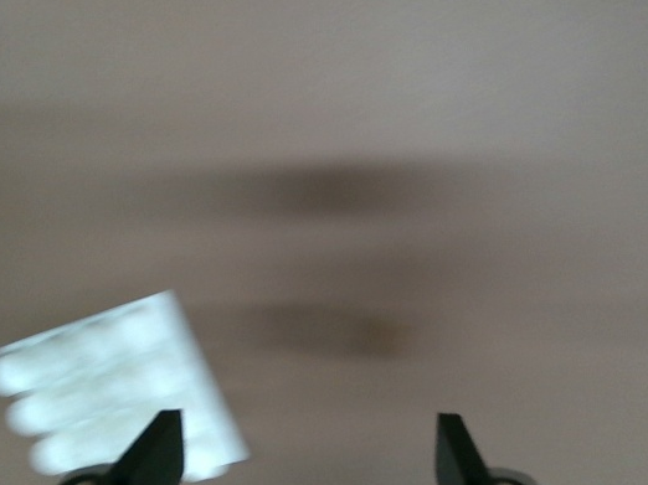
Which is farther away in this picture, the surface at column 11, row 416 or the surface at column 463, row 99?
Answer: surface at column 11, row 416
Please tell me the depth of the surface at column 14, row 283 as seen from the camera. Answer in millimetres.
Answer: 327
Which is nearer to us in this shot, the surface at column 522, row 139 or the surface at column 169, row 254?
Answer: surface at column 522, row 139
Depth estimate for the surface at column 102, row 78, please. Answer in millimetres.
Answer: 285
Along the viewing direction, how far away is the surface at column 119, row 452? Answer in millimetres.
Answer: 326
